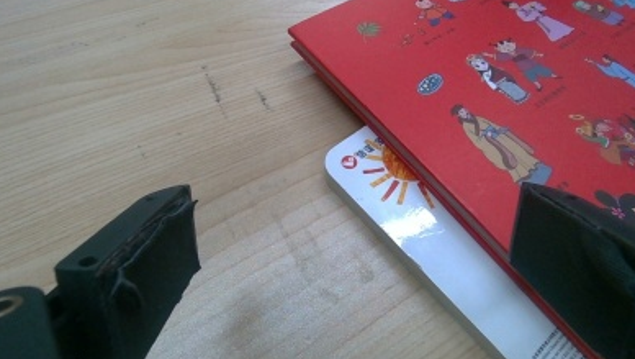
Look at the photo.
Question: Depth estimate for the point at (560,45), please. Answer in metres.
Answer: about 0.168m

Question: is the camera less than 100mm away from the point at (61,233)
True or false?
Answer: false

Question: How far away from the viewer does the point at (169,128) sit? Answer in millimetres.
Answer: about 173mm

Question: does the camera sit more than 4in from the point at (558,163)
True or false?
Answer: true

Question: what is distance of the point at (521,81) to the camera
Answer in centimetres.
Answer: about 15.7cm

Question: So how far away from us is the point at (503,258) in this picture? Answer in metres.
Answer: about 0.124m

